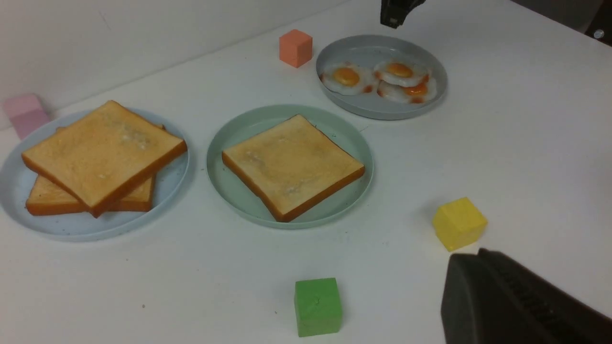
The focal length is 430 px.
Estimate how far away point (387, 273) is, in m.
0.406
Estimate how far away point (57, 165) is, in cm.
41.9
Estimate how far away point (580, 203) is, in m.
0.485
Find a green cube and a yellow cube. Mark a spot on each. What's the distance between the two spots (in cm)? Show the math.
Green cube: at (317, 295), depth: about 34.8 cm
Yellow cube: at (460, 221), depth: about 41.3 cm
Offset across the image: about 14.7 cm
Depth offset = 41.3 - 34.8 = 6.5 cm
Total distance = sqrt(offset across the image^2 + depth offset^2) = sqrt(14.7^2 + 6.5^2) = 16.1 cm
